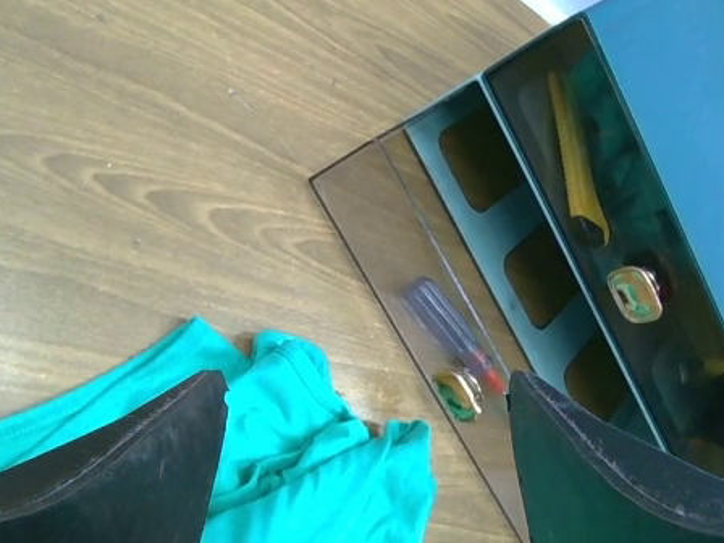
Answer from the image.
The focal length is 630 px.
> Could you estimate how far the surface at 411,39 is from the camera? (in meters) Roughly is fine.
Estimated at 0.49 m.
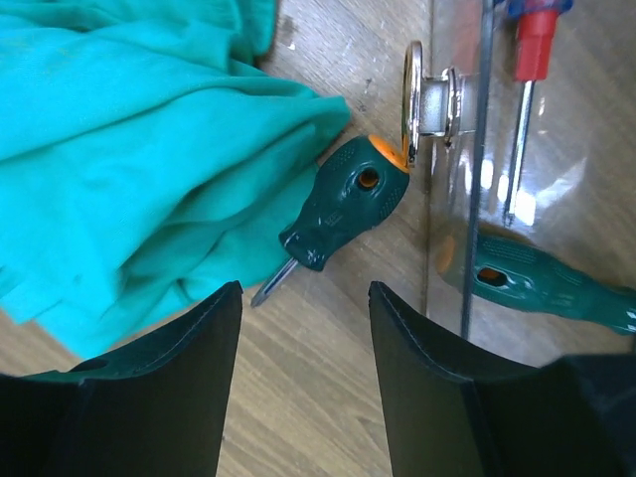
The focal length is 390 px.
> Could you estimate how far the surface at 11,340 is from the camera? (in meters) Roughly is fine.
Estimated at 0.23 m.
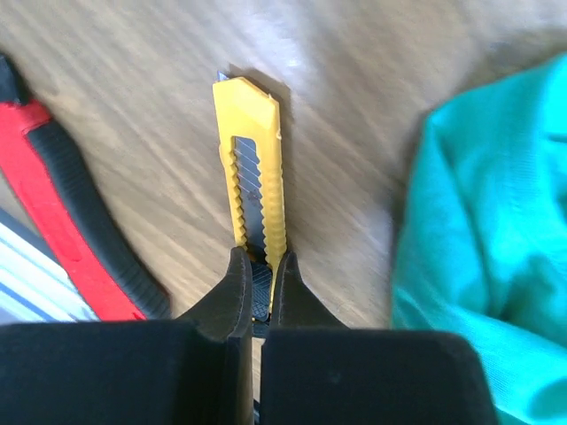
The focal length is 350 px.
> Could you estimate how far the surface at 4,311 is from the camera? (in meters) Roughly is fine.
Estimated at 0.26 m.
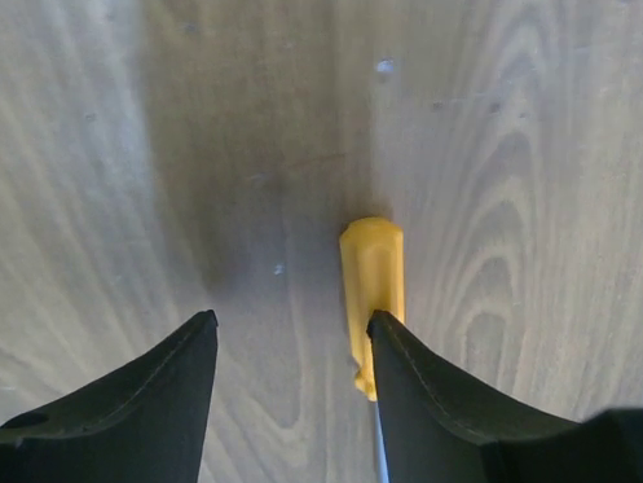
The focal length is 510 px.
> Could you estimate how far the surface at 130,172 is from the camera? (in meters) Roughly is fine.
Estimated at 0.13 m.
